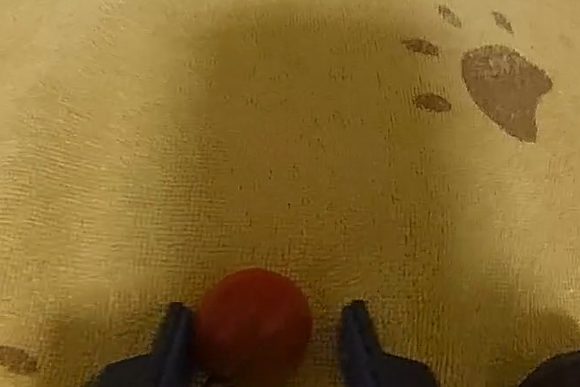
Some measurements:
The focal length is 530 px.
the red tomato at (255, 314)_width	2.5 centimeters
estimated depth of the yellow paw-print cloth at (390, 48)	17.6 centimeters
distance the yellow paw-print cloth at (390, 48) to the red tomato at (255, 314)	10.9 centimeters
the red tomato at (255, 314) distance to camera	10.8 centimeters
